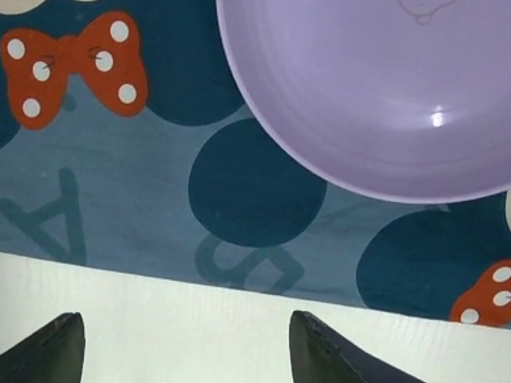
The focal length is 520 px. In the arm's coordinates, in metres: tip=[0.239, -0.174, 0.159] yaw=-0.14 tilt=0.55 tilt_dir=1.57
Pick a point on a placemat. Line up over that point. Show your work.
Placemat: at (83, 133)
Spot straight below the gripper: (210, 209)
Error right in the picture ≈ -0.070 m
Error up in the picture ≈ 0.042 m
Picture right, in the arm's axes = (cos(yaw), sin(yaw)) = (cos(-0.14), sin(-0.14)) = (0.990, -0.140)
Picture up, in the arm's axes = (-sin(yaw), cos(yaw)) = (0.140, 0.990)
Move = error right × picture right + error up × picture up = -0.070 × (0.990, -0.140) + 0.042 × (0.140, 0.990) = (-0.063, 0.051) m
New position = tip + move = (0.239, -0.174) + (-0.063, 0.051) = (0.176, -0.123) m
Length of the move = √((-0.063)² + 0.051²) = 0.081 m
Lined up to begin with (within 0.02 m)? 0.081 ≥ 0.02, so no
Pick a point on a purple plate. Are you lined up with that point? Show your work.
Purple plate: at (421, 74)
Spot straight below the gripper: (210, 209)
Error right in the picture ≈ 0.101 m
Error up in the picture ≈ 0.071 m
Picture right, in the arm's axes = (cos(yaw), sin(yaw)) = (cos(-0.14), sin(-0.14)) = (0.990, -0.140)
Picture up, in the arm's axes = (-sin(yaw), cos(yaw)) = (0.140, 0.990)
Move = error right × picture right + error up × picture up = 0.101 × (0.990, -0.140) + 0.071 × (0.140, 0.990) = (0.110, 0.056) m
New position = tip + move = (0.239, -0.174) + (0.110, 0.056) = (0.349, -0.118) m
Length of the move = √(0.110² + 0.056²) = 0.123 m
Lined up (within 0.02 m)? 0.123 ≥ 0.02, so no
